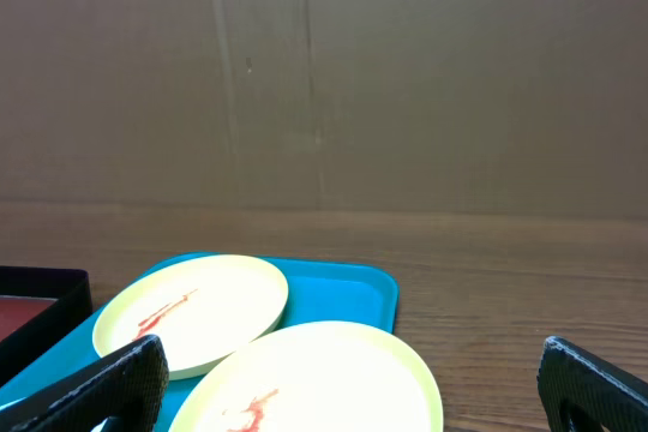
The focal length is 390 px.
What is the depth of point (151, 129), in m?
0.659
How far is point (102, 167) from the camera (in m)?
0.708
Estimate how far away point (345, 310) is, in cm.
40.0
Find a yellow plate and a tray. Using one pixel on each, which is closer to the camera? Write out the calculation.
Yellow plate: at (328, 376), depth: about 31.1 cm
Tray: at (339, 292), depth: about 42.7 cm
Depths: 31.1 < 42.7
Closer to the camera: yellow plate
